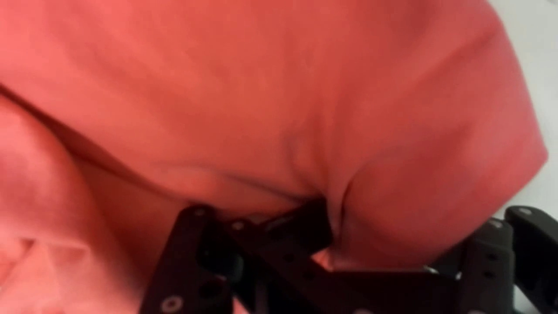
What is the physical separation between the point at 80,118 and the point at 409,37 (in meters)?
0.130

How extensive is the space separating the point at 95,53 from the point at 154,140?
0.038 m

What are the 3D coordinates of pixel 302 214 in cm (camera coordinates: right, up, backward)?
(0.9, -2.3, -12.8)

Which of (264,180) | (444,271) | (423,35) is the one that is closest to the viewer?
(444,271)

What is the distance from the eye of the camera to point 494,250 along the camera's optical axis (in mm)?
96

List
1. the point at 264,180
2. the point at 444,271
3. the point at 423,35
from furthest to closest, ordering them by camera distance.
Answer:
the point at 264,180, the point at 423,35, the point at 444,271

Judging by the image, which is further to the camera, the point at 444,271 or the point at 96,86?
the point at 96,86

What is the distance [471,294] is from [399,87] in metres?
0.073

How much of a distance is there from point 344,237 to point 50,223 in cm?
11.9

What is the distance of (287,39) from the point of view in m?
0.119

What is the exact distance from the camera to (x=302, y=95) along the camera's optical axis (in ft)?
0.421

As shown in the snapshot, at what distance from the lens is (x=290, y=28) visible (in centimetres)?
11.6

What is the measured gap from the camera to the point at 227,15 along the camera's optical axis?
0.372 ft

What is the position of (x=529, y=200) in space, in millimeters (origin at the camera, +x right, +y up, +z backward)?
(115, -20, -148)

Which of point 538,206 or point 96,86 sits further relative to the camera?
point 538,206

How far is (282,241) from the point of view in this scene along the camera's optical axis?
104 mm

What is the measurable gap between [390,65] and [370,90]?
0.036 ft

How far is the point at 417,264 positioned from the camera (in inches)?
4.20

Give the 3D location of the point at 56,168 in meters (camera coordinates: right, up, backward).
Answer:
(-0.089, -0.004, -0.127)

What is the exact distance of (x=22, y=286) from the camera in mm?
136

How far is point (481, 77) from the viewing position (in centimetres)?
11.7

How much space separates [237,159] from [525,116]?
4.47 inches

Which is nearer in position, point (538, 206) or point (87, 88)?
point (87, 88)
